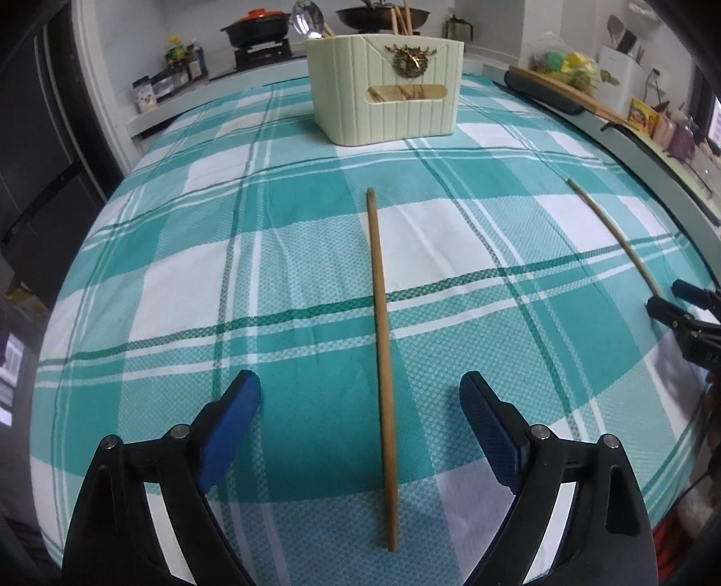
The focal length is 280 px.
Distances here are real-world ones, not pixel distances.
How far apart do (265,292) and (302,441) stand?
8.8cm

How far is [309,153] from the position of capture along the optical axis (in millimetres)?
258

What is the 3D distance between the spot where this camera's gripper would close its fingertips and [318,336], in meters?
0.03

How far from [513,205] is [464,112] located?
0.26 m

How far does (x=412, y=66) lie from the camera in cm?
19.8

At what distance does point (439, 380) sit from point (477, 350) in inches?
1.05

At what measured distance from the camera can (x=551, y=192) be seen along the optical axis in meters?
0.22

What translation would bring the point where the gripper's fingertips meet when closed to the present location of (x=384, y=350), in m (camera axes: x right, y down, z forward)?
(0.013, -0.009, 0.003)

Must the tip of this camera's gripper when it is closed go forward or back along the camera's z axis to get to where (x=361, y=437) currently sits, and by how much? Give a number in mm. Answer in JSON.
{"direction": "back", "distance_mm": 19}

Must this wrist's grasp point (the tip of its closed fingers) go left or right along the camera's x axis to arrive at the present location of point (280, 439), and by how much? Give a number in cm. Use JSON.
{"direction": "left", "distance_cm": 3.5}

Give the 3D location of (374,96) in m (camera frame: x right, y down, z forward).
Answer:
(0.016, -0.199, 0.222)

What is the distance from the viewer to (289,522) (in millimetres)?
88

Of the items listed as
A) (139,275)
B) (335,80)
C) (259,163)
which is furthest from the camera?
(259,163)

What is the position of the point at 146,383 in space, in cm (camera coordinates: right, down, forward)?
(-12.7, 5.1, 12.5)

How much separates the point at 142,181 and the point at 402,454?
44.2cm

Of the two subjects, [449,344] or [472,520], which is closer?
[472,520]

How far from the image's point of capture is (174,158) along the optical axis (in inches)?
12.20

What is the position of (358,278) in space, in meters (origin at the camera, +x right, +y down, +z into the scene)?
(0.000, -0.012, 0.161)

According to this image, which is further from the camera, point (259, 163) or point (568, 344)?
point (259, 163)

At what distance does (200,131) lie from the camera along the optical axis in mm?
370

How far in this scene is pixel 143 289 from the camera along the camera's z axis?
0.17m

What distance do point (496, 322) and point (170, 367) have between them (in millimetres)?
186

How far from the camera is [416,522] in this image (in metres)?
0.09

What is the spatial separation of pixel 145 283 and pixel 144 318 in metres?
0.04

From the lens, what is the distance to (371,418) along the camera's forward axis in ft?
0.38

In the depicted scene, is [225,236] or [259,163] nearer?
[225,236]

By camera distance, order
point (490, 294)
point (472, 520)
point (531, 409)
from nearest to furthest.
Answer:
1. point (472, 520)
2. point (531, 409)
3. point (490, 294)
